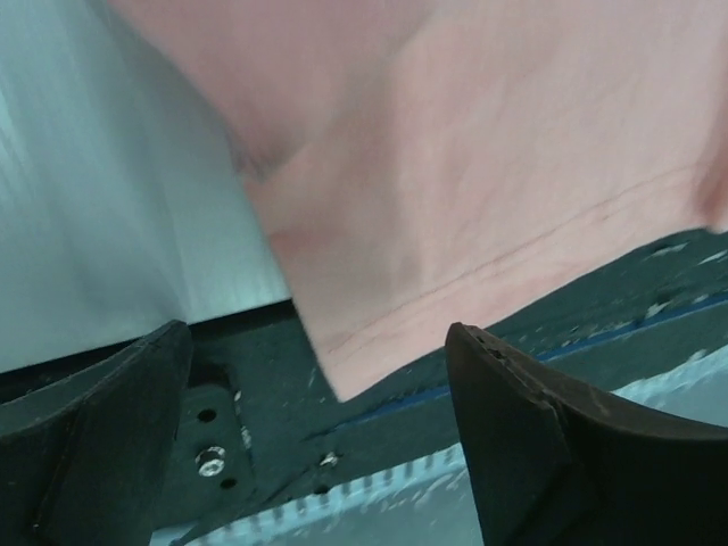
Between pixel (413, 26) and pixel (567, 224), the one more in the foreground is pixel (413, 26).
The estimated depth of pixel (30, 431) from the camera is 2.6 inches.
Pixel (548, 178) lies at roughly 6.8 inches from the camera.
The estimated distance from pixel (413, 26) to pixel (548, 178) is 3.0 inches.
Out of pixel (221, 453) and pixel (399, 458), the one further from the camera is pixel (399, 458).
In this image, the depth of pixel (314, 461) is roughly 8.2 inches.
